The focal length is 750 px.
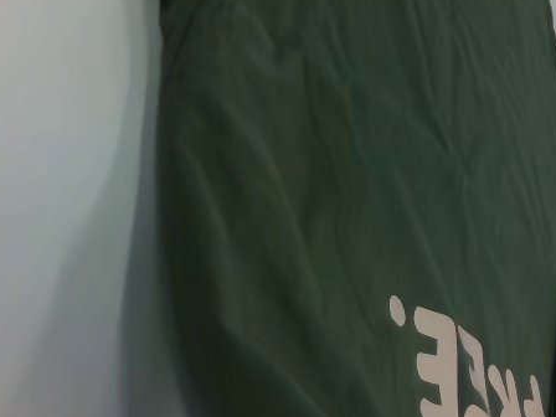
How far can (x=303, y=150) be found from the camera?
0.285 meters

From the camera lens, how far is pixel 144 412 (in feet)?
0.635

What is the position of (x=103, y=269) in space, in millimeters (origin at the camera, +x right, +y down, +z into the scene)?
(-46, 16, 196)

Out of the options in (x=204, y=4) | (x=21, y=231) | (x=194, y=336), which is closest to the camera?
(x=21, y=231)

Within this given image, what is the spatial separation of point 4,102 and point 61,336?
5.9cm

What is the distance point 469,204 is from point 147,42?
240 mm

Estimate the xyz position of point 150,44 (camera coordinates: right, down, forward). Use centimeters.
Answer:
(-4.0, -5.2, 23.8)

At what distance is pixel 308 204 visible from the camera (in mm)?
279

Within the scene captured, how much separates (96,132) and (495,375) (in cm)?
26.5

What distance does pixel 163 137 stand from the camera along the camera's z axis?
22.5 centimetres

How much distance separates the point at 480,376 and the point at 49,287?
0.255m

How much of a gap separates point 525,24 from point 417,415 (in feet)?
1.406

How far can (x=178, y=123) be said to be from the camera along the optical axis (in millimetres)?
225

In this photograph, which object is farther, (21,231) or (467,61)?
(467,61)

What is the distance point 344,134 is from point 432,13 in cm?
17.6

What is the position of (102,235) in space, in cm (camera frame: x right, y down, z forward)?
(-4.7, 0.7, 19.9)

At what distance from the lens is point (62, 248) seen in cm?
18.7

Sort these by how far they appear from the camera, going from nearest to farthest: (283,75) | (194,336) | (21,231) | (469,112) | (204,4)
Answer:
(21,231) < (194,336) < (204,4) < (283,75) < (469,112)

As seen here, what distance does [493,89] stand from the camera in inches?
20.41

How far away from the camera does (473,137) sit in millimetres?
459

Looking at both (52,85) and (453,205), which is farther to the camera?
(453,205)

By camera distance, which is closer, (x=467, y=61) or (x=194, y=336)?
(x=194, y=336)

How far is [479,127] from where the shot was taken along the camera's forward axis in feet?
1.554
